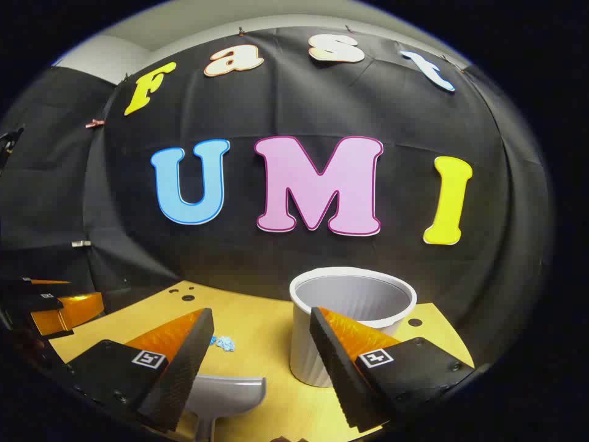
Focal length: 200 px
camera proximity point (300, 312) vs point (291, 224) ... point (300, 312)
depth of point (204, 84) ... 0.500 m
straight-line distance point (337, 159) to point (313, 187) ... 0.110 m
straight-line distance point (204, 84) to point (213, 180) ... 0.439 m
